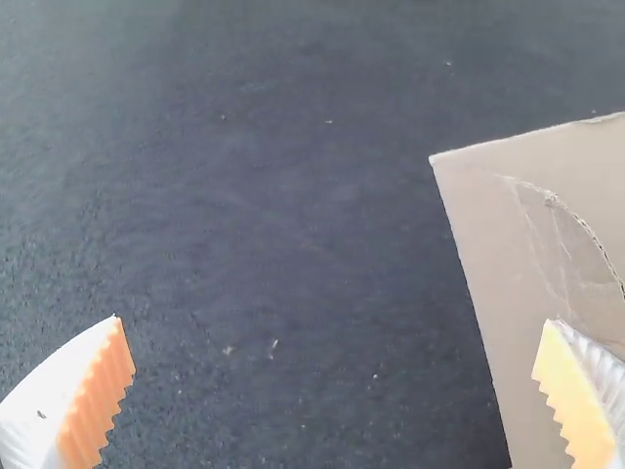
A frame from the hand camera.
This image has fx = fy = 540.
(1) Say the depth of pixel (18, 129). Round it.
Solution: 36 cm.
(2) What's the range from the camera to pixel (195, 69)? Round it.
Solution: 38 cm.
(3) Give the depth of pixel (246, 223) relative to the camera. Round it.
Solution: 32 cm.
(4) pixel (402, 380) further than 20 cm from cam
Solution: Yes.
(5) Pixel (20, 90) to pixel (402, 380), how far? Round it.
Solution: 39 cm.
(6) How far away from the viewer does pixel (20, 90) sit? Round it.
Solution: 38 cm.
